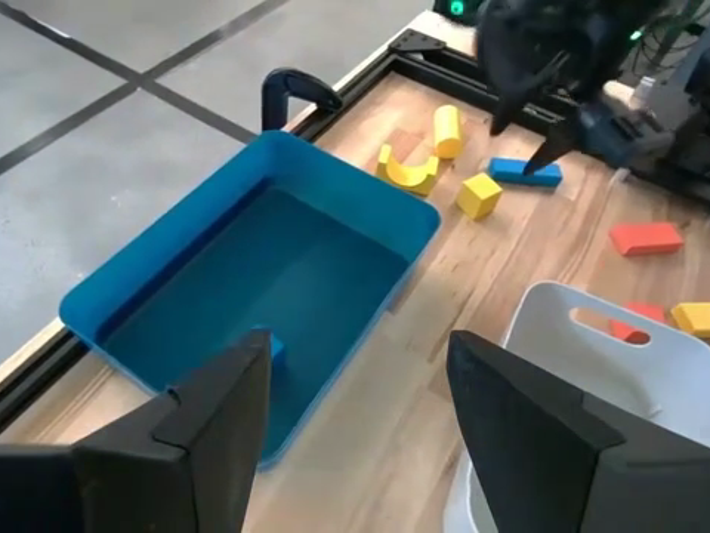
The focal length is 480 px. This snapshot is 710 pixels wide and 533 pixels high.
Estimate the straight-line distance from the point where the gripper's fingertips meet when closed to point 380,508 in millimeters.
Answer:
262

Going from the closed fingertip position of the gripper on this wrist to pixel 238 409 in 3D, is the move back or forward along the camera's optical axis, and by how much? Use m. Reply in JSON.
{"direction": "back", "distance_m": 0.034}

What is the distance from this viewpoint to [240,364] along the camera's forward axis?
8.3 centimetres

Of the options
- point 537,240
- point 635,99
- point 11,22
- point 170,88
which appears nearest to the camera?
point 537,240

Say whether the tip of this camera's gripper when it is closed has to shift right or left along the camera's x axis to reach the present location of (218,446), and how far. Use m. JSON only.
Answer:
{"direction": "left", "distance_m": 0.022}

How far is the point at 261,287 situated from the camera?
0.42m

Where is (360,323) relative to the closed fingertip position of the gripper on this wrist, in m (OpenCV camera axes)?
(0.001, 0.028, 0.299)

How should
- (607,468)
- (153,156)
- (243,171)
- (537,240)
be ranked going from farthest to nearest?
(153,156)
(537,240)
(243,171)
(607,468)

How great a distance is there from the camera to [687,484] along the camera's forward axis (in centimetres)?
4.8

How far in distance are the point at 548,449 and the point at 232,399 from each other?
4.7 centimetres

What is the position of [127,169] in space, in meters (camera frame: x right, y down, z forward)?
(-0.787, -0.336, 1.607)

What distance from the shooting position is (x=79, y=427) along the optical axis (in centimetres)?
33.0

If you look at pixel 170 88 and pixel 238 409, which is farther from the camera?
pixel 170 88

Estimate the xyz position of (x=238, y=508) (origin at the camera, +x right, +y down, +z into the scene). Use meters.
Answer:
(-0.020, 0.041, 0.079)

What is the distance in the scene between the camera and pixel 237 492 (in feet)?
0.25

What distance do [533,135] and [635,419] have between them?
590 millimetres

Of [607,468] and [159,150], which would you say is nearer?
[607,468]

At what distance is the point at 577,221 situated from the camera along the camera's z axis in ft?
1.70

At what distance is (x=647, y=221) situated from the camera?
1.746ft

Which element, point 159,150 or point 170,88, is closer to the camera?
point 159,150

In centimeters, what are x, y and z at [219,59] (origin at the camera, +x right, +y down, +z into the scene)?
(-60.1, -91.3, 208.3)

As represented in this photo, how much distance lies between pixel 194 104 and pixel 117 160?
0.41 meters

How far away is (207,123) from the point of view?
5.909 feet

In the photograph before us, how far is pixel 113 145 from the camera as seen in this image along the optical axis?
1665 mm

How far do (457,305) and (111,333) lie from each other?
0.29 m

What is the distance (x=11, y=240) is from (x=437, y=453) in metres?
1.51

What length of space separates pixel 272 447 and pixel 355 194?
0.23 metres
